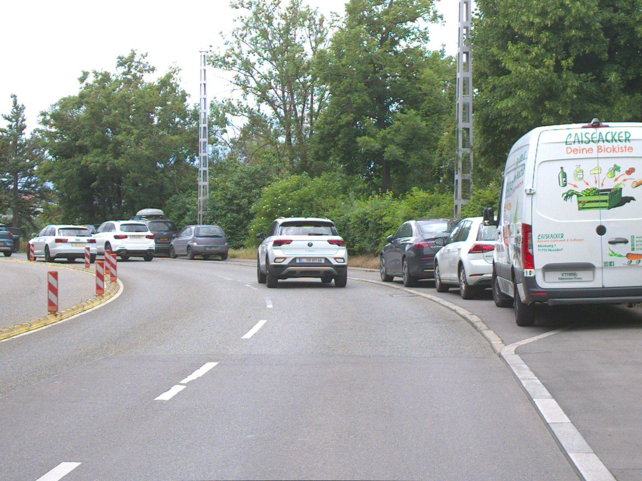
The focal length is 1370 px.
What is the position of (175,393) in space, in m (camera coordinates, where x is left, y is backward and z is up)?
(1.26, -11.86, -1.32)

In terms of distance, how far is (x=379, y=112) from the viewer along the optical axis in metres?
50.8

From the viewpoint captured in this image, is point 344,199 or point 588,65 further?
point 344,199

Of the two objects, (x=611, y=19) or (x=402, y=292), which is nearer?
(x=402, y=292)

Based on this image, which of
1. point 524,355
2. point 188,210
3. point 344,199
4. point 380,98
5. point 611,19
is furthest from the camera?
point 188,210

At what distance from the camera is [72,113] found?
6862cm

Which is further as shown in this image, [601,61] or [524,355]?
[601,61]

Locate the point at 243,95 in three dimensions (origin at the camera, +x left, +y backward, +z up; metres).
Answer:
(4.06, -71.60, 7.53)

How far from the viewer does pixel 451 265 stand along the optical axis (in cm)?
2664

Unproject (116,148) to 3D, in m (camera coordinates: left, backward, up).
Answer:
(9.93, -66.59, 4.46)

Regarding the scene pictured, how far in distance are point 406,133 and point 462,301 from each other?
25.7 meters

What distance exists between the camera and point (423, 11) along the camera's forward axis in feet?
169

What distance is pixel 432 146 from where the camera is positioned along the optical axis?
4893 centimetres

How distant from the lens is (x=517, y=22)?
34.2 meters

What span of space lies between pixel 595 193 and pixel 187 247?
4151cm

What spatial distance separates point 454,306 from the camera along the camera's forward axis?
77.8 feet

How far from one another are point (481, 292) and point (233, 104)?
162ft

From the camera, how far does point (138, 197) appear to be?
2749 inches

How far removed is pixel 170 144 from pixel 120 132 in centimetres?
402

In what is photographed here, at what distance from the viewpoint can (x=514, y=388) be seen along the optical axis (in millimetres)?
12535

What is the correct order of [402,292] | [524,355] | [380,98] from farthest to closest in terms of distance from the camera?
[380,98]
[402,292]
[524,355]

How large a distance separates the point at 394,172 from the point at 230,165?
14767mm

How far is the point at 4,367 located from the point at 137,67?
57386 millimetres
